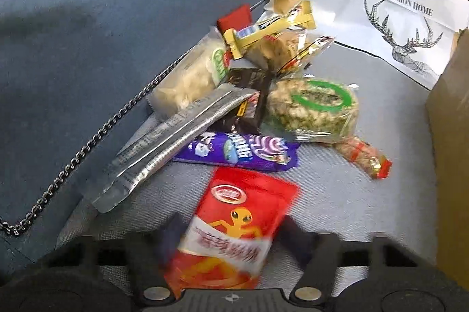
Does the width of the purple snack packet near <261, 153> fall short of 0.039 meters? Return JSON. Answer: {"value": true}
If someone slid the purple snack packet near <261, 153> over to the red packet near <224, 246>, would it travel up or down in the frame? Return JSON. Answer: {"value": "down"}
